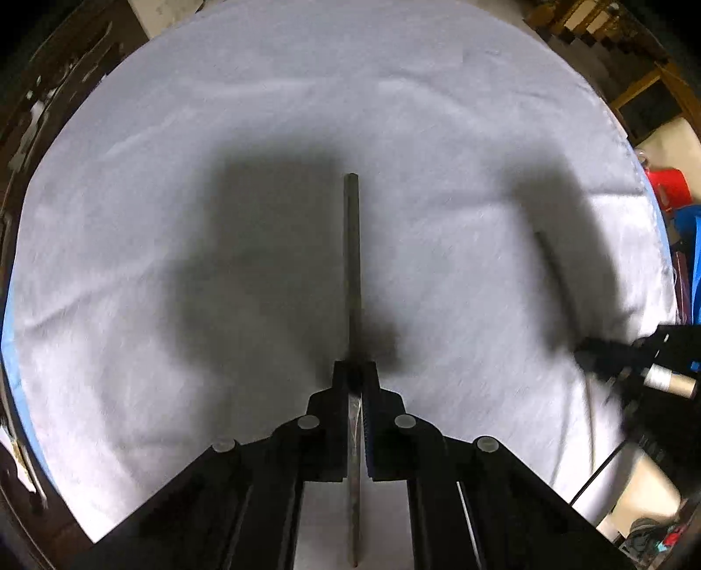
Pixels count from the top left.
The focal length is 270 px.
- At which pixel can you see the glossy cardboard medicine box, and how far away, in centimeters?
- I'd need a view that shows the glossy cardboard medicine box, and this one doesn't.
